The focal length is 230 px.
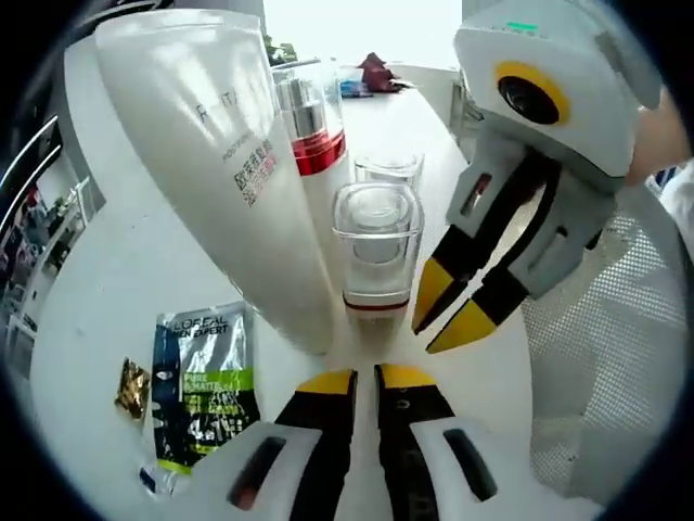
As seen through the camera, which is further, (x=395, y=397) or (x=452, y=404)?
(x=452, y=404)

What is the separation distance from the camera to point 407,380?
8.6 cm

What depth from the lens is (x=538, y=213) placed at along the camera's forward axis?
0.077 metres

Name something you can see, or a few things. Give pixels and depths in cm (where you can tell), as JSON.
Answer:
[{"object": "tall white Revitalift tube", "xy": [217, 163], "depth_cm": 3.7}, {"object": "table", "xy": [130, 271]}, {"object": "white mesh basket", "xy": [607, 326]}, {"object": "red band", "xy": [319, 157]}]

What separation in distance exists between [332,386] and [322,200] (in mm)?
79

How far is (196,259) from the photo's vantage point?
23.1cm

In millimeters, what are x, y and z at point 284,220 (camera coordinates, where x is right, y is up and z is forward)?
(-19, 11, 64)

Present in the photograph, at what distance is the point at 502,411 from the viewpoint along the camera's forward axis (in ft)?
0.377

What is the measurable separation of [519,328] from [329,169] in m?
0.194

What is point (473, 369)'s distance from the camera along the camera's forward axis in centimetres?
14.1

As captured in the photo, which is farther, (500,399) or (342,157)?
(500,399)

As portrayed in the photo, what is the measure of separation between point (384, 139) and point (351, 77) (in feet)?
2.099

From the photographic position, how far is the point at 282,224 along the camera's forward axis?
6.3 centimetres

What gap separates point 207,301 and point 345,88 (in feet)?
3.094

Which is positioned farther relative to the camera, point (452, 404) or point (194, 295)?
point (194, 295)

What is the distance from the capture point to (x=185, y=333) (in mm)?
168

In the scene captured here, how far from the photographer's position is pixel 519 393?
0.121m

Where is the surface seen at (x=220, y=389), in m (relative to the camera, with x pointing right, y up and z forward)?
(-0.103, -0.100, 0.138)
